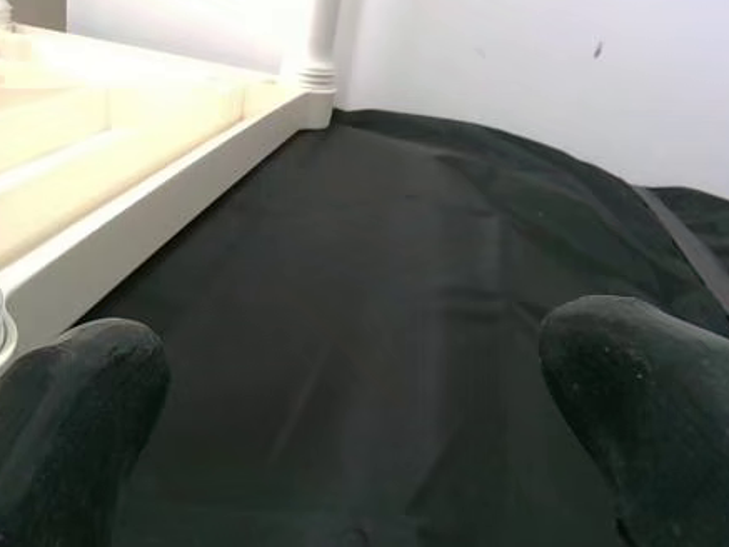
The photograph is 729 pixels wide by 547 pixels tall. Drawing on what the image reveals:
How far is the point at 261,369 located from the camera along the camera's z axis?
0.808 feet

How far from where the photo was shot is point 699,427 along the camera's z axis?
0.234 feet

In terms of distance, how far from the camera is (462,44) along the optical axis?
61.8 centimetres

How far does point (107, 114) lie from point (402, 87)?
0.926 ft

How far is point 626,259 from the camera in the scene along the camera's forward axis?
0.421m

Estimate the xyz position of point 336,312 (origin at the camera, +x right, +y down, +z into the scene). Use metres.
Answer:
(-0.013, 0.017, 0.298)

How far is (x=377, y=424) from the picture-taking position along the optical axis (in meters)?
0.230

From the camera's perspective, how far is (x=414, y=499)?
0.656ft

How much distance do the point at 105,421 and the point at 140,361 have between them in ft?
0.049

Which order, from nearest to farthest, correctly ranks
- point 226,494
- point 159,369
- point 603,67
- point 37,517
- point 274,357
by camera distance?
point 37,517 → point 159,369 → point 226,494 → point 274,357 → point 603,67

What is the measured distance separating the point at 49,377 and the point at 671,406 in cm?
6.8

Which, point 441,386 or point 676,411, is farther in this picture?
point 441,386

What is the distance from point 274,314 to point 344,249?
0.090 m

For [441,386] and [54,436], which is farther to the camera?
[441,386]

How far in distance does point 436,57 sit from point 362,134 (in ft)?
0.377

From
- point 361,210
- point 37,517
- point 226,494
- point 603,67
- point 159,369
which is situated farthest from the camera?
point 603,67

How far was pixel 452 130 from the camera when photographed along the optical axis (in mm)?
584

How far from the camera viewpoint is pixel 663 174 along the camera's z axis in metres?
0.629

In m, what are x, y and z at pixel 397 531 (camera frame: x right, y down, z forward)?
(0.009, 0.071, 0.186)

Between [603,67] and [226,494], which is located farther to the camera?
[603,67]

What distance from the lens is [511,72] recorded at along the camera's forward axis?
620 mm

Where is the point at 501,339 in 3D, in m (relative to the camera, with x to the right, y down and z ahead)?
(0.059, 0.029, 0.301)

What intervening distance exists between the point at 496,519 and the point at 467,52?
0.502 meters
